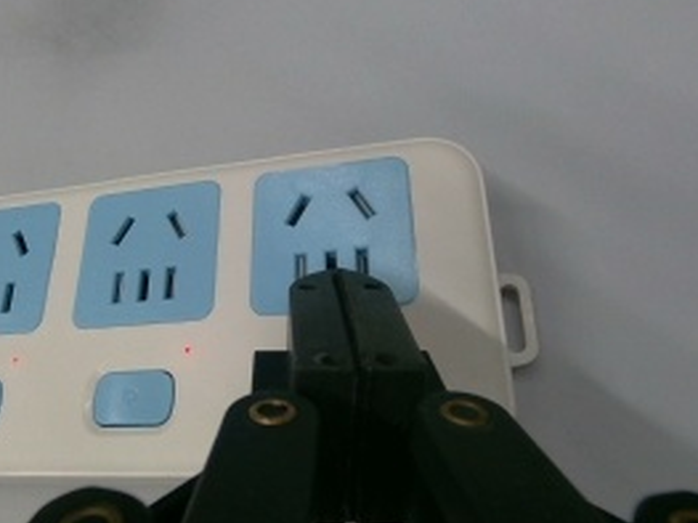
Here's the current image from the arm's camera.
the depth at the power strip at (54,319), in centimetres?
13.1 centimetres
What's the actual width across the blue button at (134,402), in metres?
0.011 metres
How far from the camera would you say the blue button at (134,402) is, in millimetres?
119 millimetres
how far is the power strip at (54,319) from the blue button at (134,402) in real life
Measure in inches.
1.2 inches
